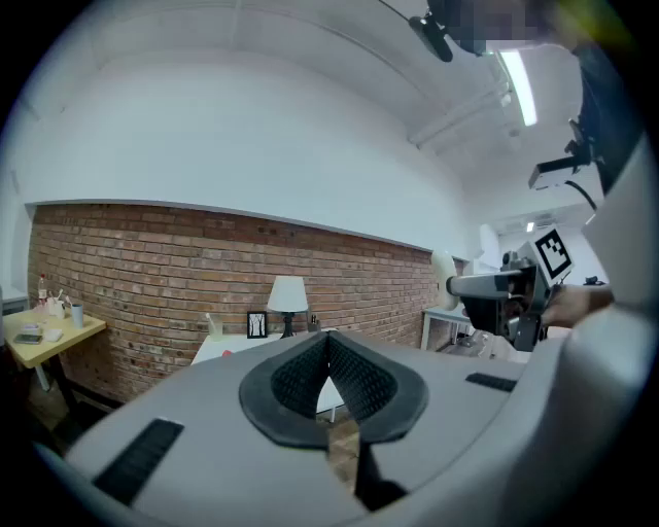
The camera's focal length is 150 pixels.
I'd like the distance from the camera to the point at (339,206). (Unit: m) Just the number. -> 0.99
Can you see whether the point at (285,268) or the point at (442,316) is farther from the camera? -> point at (442,316)
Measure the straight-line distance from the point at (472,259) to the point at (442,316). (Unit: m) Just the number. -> 1.91
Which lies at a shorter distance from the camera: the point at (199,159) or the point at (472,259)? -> point at (199,159)
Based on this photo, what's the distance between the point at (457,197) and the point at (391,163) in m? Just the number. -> 2.06
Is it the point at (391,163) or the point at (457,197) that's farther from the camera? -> point at (457,197)
